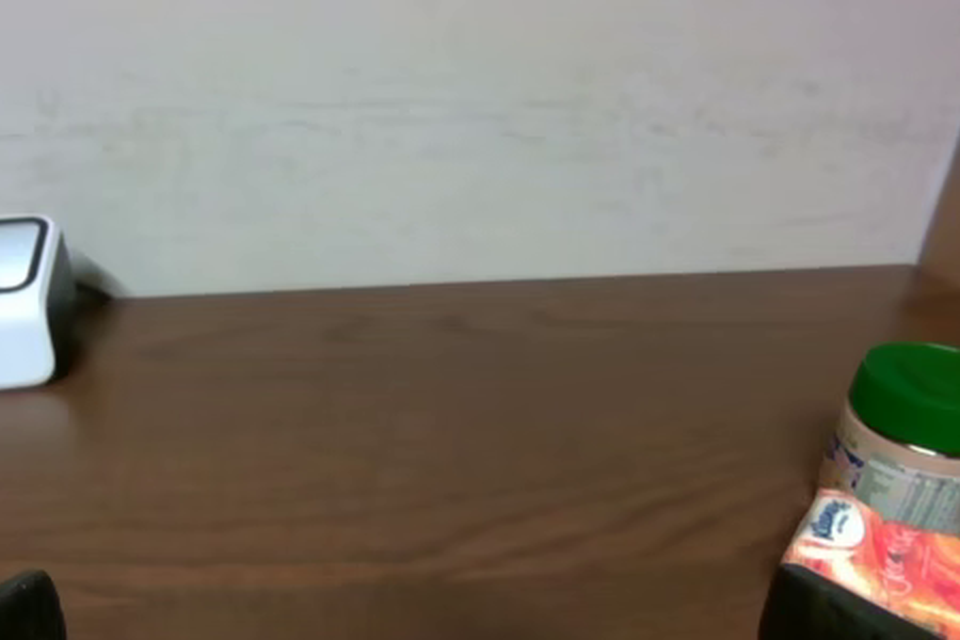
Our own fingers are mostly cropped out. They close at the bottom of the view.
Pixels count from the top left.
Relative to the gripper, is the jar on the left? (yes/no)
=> No
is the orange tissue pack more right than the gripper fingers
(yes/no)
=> Yes
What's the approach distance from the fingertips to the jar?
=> 0.201 metres
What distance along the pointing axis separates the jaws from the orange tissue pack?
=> 0.164 metres
